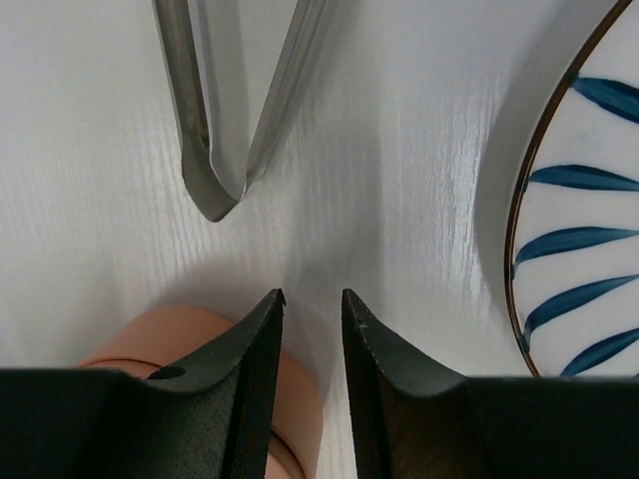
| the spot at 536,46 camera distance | 11.6cm |
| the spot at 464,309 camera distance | 15.0cm |
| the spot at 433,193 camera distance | 13.7cm |
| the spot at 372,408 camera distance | 7.1cm |
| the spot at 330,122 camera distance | 13.4cm |
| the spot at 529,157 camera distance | 11.1cm |
